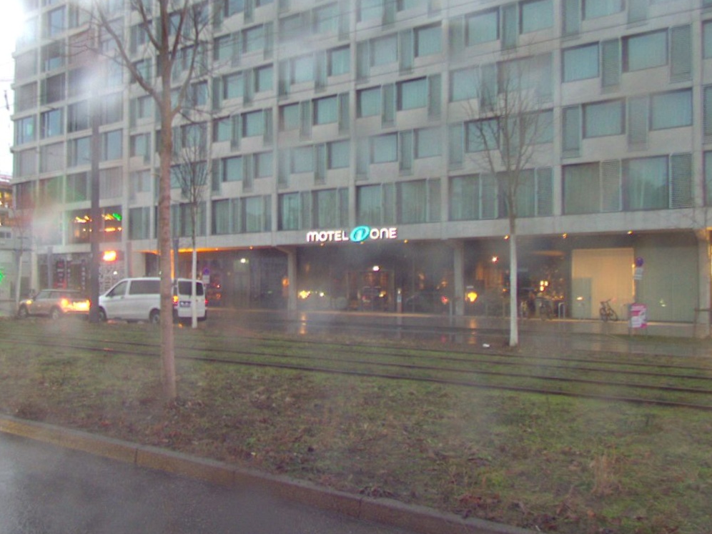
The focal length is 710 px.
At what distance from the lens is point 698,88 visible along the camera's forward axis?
114 ft

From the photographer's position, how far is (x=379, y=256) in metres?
44.7

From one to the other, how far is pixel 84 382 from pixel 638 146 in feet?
105

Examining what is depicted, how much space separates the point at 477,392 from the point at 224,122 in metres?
4.23

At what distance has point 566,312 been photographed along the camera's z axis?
38.3 metres

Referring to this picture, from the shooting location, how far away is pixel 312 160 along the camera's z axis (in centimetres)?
4484

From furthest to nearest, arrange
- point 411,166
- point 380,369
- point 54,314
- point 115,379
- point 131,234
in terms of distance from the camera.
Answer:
point 131,234 → point 411,166 → point 54,314 → point 380,369 → point 115,379

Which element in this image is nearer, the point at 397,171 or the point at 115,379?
the point at 115,379

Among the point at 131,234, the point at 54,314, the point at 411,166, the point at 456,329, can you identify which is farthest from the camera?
the point at 131,234

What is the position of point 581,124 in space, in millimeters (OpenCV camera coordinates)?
(10588, -6718, 37144)

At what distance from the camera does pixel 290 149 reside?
45767 mm

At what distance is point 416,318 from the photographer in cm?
4115

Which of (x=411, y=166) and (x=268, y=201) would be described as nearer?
(x=411, y=166)

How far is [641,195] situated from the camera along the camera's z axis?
2976cm

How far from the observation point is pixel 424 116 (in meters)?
41.1

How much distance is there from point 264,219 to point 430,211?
11593mm

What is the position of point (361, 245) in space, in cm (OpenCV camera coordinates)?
(22, -128, 4451)

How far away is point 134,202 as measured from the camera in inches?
2079

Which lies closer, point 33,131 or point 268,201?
point 268,201

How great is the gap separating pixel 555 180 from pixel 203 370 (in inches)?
1178

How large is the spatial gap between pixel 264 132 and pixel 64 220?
24.3 m

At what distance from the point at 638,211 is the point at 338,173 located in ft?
53.3

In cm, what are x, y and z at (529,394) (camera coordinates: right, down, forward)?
(196, 145, 888)
